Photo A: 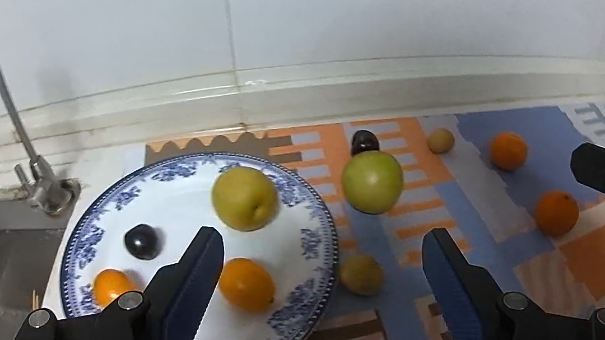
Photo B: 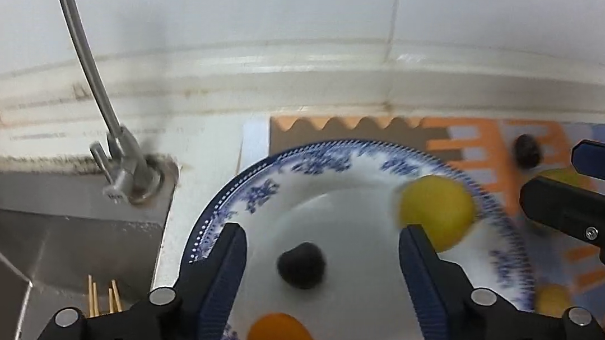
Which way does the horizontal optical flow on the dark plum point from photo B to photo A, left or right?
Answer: left
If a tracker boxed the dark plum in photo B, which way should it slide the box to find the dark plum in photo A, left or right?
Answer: left
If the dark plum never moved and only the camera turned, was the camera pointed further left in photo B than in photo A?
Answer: yes
